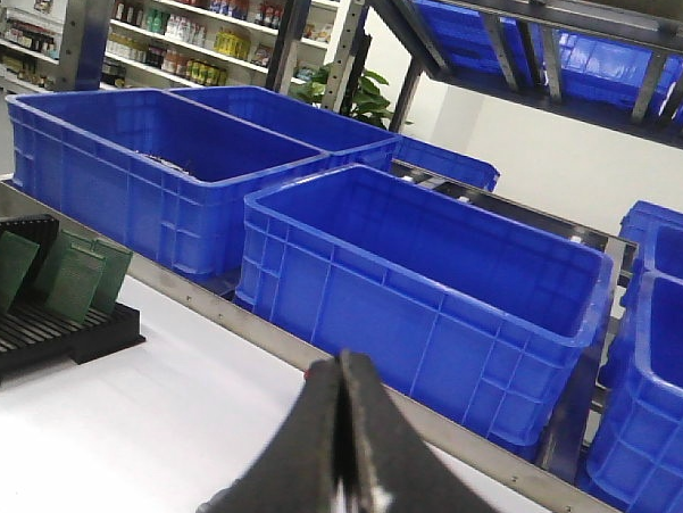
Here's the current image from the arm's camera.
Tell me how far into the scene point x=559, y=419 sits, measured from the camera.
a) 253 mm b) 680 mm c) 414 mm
b
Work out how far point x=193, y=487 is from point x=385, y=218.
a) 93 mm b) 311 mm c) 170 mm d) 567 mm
d
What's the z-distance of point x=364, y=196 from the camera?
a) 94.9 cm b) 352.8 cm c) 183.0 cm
a
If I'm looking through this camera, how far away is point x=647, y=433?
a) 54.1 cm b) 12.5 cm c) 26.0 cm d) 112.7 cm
a
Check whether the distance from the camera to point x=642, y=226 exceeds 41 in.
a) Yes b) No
a
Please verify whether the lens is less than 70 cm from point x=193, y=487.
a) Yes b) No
a
